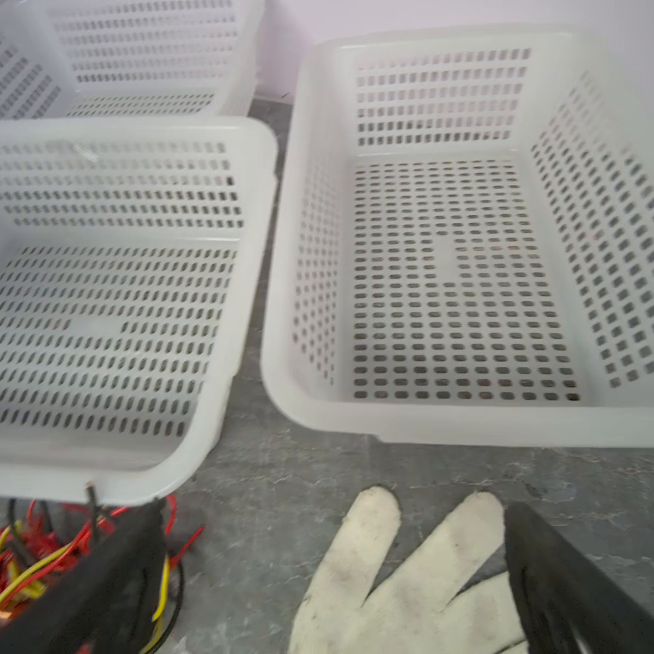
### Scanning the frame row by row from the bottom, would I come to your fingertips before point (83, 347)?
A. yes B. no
A.

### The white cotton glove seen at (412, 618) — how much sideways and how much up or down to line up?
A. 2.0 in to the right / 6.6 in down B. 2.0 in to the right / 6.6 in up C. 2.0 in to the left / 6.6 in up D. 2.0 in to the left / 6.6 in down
A.

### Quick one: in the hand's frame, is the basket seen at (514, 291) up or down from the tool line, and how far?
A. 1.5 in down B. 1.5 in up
A.

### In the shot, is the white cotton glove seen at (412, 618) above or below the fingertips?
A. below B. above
A.

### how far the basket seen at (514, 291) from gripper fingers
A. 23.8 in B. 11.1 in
B.

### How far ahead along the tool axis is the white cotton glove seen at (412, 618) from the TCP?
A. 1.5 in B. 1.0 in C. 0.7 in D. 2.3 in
D.

